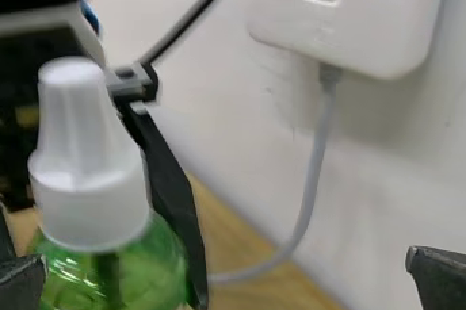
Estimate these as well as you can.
Q1. For a 0.05m opening, is the white cap narrow enough?
a. Yes
b. No
A1. a. Yes

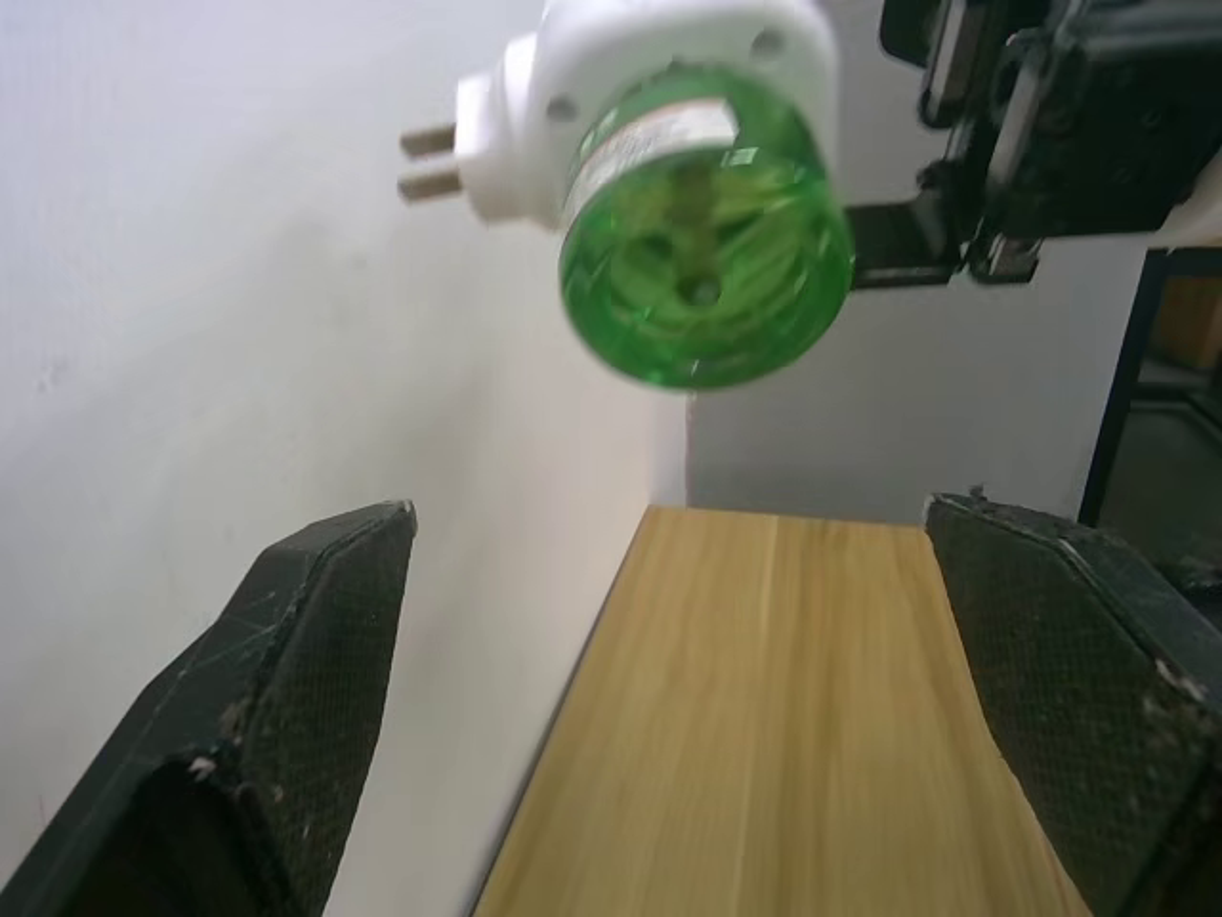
Q2. For a 0.08m opening, is the green new bottle narrow enough?
a. No
b. Yes
A2. b. Yes

